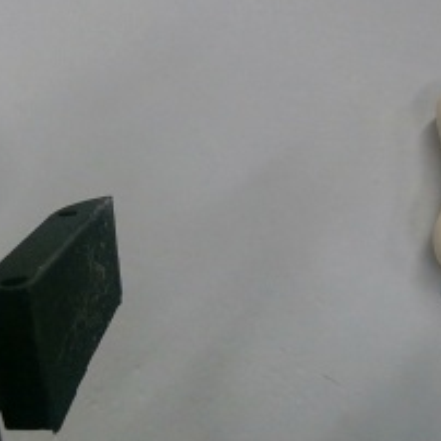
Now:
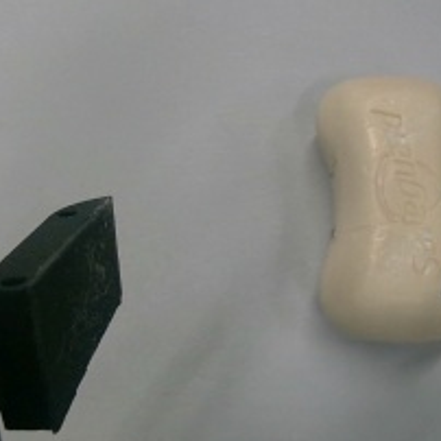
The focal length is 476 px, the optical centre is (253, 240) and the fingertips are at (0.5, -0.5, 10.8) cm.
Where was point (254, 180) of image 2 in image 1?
[376, 150]
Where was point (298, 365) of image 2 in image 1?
[404, 304]
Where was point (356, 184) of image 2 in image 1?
out of view
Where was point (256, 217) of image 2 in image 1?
[376, 179]
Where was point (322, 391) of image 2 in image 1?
[423, 328]
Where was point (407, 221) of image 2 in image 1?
out of view
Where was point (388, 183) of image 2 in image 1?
out of view
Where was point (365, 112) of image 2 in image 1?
out of view
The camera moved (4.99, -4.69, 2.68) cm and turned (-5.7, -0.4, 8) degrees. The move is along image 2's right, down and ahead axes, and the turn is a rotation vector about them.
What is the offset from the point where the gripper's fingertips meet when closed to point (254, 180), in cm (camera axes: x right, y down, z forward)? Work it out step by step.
Match in image 1: (376, 150)
Lens distortion: small
With the camera's turn undone = (376, 150) rotated by (5.7, 0.4, -8) degrees = (365, 83)
Parallax in x = 365 - 254 = 111 px
Pixels from centre = 365 - 253 = 112 px
Depth = (focal length · move right - pixels from centre · move ahead) / parallax = (476 · 4.99 - 112 · 2.68) / 111 = (2375.24 - 300.16) / 111 = 2075.08 / 111 = 18.7 cm
Right of the camera = (x - centre x) · depth / focal length = (254 - 253) · 18.7 / 476 = 0.0 cm
Down from the camera = (y - centre y) · depth / focal length = (180 - 240) · 18.7 / 476 = -2.4 cm
From the fingertips = (right, down, depth) - fingertips = (0.0, -2.4, 18.7) - (0.5, -0.5, 10.8) = (-0.5, -1.9, 7.9) cm
Between the fingers? no
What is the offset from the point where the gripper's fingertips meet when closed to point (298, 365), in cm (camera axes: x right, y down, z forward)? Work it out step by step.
Match in image 1: (404, 304)
Lens distortion: small
With the camera's turn undone = (404, 304) rotated by (5.7, 0.4, -8) degrees = (411, 235)
Parallax in y = 235 - 365 = -130 px
Pixels from centre = 235 - 240 = -5 px
Depth = (focal length · move down - pixels from centre · move ahead) / parallax = (476 · (-4.69) - (-5) · 2.68) / (-130) = (-2232.44 - (-13.4)) / (-130) = -2219.04 / (-130) = 17.1 cm
Right of the camera = (x - centre x) · depth / focal length = (298 - 253) · 17.1 / 476 = 1.6 cm
Down from the camera = (y - centre y) · depth / focal length = (365 - 240) · 17.1 / 476 = 4.5 cm
From the fingertips = (right, down, depth) - fingertips = (1.6, 4.5, 17.1) - (0.5, -0.5, 10.8) = (1.1, 5.0, 6.3) cm
Between the fingers? no
